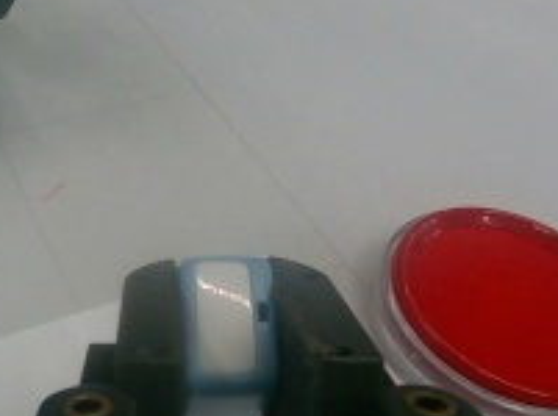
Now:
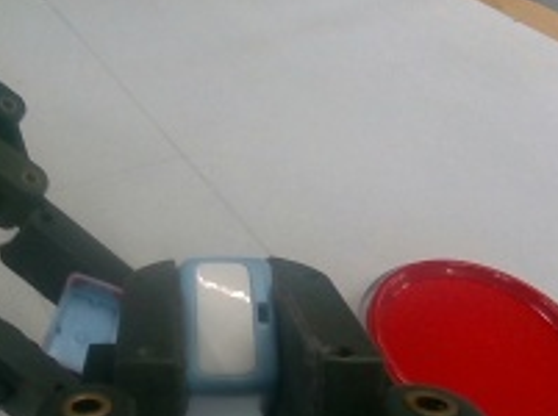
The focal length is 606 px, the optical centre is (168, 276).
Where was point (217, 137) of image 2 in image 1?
[237, 70]
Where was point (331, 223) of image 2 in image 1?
[356, 165]
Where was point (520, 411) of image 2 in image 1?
[556, 370]
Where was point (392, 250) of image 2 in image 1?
[421, 197]
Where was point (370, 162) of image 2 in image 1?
[400, 103]
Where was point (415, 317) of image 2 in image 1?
[445, 266]
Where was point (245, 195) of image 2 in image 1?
[265, 133]
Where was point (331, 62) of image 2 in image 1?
out of view
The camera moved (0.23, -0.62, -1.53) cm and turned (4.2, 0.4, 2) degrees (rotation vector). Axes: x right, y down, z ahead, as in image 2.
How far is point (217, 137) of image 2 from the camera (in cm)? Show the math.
Same point in image 1: (237, 70)
Lens distortion: small
Corrected for the turn = (237, 70) rotated by (-4.2, -0.4, -2) degrees = (225, 116)
Parallax in y = 116 - 137 = -21 px
Pixels from centre = 116 - 276 = -160 px
Depth = (focal length * move down - pixels from centre * move ahead) / parallax = (606 * (-0.62) - (-160) * (-1.53)) / (-21) = (-375.72 - 244.8) / (-21) = -620.52 / (-21) = 29.5 cm
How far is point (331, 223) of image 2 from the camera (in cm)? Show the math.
Same point in image 1: (356, 165)
Lens distortion: small
Corrected for the turn = (356, 165) rotated by (-4.2, -0.4, -2) degrees = (346, 204)
Parallax in y = 204 - 223 = -19 px
Pixels from centre = 204 - 276 = -72 px
Depth = (focal length * move down - pixels from centre * move ahead) / parallax = (606 * (-0.62) - (-72) * (-1.53)) / (-19) = (-375.72 - 110.16) / (-19) = -485.88 / (-19) = 25.6 cm
